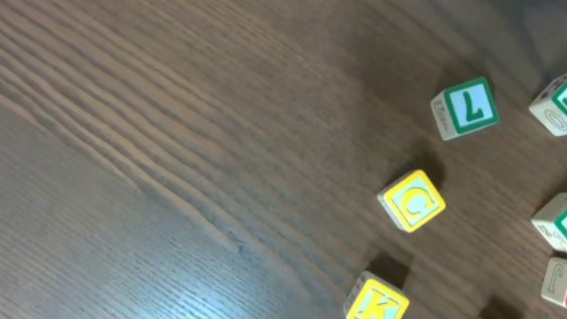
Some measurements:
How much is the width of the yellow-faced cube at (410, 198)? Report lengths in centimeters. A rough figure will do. Just about 3 cm.
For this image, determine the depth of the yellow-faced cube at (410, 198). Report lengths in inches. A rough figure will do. Maybe 11 in.
